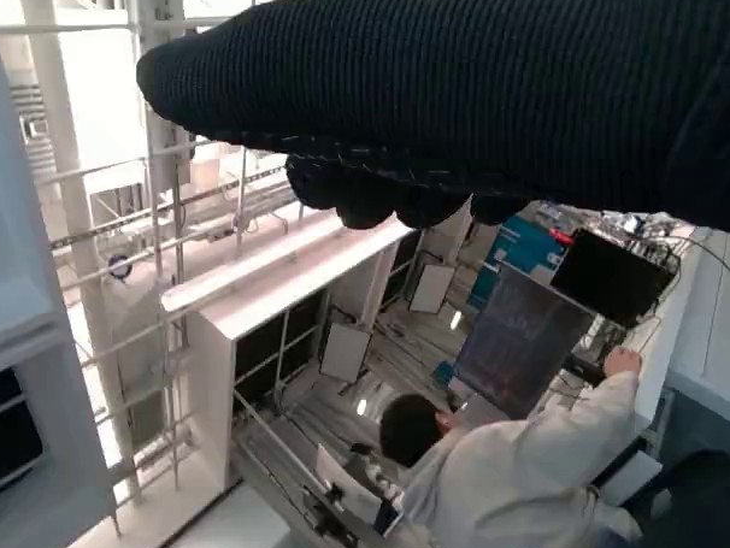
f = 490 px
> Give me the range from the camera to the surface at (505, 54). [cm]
5.8 centimeters
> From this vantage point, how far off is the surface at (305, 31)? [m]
0.068 meters
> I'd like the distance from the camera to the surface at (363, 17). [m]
0.064 meters
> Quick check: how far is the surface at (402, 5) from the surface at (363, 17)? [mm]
5 millimeters
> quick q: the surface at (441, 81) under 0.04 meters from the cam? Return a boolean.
false
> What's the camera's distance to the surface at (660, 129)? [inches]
2.1 inches
